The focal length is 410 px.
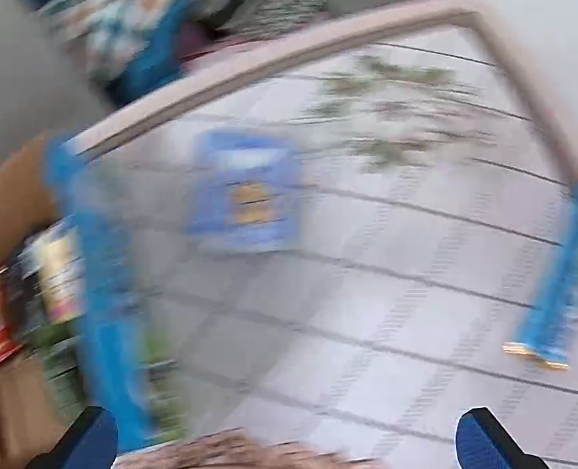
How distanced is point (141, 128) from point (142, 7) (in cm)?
49.2

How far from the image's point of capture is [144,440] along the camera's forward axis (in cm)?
22.1

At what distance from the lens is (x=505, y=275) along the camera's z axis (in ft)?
0.92

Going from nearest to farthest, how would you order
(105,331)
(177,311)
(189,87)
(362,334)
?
(105,331) → (362,334) → (177,311) → (189,87)

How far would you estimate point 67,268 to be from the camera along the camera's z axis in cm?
29.3

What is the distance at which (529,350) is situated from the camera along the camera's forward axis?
0.839 ft

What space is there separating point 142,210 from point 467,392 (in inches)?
12.24

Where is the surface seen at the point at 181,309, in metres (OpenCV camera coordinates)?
(-0.088, 0.059, 0.322)

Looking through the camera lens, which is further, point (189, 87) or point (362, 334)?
point (189, 87)

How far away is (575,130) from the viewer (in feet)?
0.98

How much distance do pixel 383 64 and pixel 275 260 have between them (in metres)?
0.21

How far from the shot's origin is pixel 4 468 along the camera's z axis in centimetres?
30.2

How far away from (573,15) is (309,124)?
346 millimetres

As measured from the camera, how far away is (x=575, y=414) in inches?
9.24

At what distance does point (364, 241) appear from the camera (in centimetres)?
30.9

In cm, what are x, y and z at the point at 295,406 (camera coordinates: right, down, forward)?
(0.5, 12.5, 28.2)

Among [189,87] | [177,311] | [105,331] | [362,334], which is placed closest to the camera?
[105,331]

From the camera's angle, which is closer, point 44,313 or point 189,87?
point 44,313

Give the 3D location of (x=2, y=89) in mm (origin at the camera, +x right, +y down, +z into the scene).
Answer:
(-560, -314, 638)

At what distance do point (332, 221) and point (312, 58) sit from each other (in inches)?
6.69

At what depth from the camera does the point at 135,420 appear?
0.724 ft

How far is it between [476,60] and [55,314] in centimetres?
43.3
